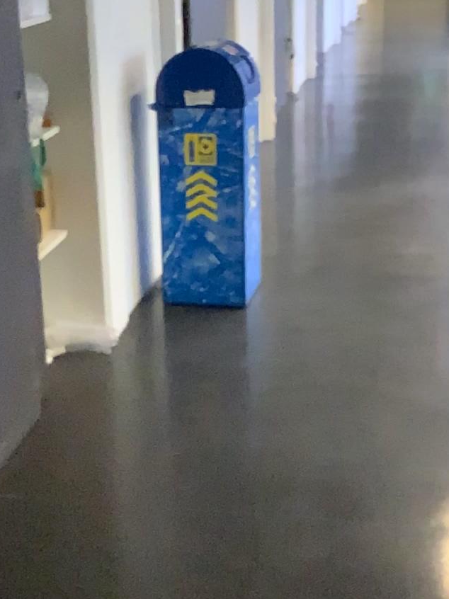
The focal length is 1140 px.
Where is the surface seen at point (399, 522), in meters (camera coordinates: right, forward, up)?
(0.46, 3.07, -0.59)

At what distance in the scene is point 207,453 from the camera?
3.49 m

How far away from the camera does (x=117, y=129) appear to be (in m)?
4.56

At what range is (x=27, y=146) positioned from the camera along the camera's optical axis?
376 cm

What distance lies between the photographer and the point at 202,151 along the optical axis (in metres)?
4.59

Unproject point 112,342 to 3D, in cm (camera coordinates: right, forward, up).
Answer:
(-44, 446, -17)

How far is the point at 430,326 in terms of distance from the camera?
14.7ft

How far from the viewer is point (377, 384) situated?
397 centimetres

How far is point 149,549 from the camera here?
2.96m

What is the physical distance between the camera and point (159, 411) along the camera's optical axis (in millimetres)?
3805

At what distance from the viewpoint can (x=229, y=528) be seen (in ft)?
10.0
